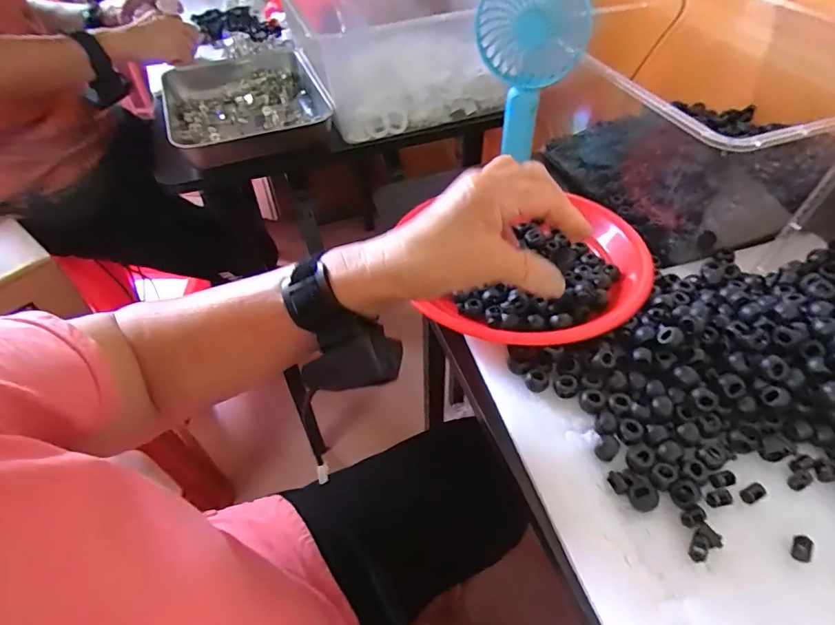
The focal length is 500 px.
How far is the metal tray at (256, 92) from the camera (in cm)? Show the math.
Edge pixels: (164, 116), (318, 85)
Actual size ≈ 23.0 cm
Size in pixels = √((318 - 164)² + (116 - 85)²) = 157 px
Depth = focal length · actual size / size in pixels = 500 · 23.0 / 157 = 73.2 cm
